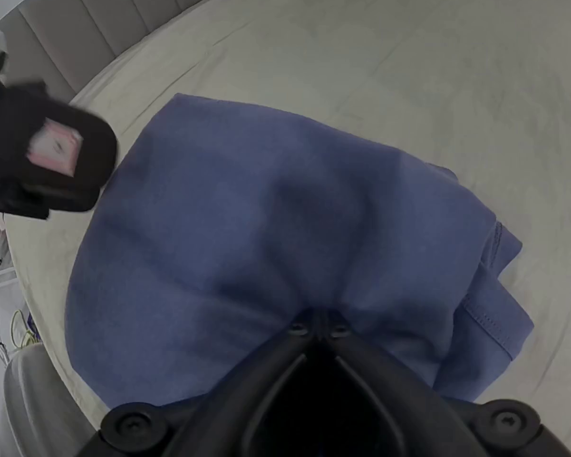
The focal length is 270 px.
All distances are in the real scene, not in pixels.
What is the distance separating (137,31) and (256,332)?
3.124 feet

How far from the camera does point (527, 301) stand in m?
0.09

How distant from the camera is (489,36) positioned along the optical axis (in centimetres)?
18.4

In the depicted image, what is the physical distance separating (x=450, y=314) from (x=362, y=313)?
3.5 cm

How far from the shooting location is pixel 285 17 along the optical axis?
324 millimetres

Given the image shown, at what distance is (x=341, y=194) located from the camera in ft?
0.37

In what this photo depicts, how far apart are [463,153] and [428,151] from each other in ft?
0.08

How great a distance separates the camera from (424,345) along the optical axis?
0.09 meters

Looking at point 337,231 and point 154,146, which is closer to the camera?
point 337,231

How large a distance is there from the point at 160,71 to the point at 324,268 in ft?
1.39

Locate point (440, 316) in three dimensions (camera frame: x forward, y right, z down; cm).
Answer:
(9.0, 5.8, 3.5)

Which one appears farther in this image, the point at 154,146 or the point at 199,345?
the point at 154,146

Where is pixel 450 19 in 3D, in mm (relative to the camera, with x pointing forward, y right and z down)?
(216, 194, -251)

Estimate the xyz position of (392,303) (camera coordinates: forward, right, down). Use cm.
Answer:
(9.7, 4.0, 3.0)

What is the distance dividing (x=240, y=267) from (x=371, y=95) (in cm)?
16.2

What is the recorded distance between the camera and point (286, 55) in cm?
25.3

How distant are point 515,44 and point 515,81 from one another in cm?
8.8

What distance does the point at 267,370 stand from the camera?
0.241ft

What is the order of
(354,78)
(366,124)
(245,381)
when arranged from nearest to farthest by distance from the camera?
(245,381) → (366,124) → (354,78)

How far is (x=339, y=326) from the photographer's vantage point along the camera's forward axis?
3.59 inches

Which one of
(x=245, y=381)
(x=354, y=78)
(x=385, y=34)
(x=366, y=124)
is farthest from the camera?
(x=385, y=34)

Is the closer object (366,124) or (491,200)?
(491,200)

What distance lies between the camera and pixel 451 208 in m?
0.10
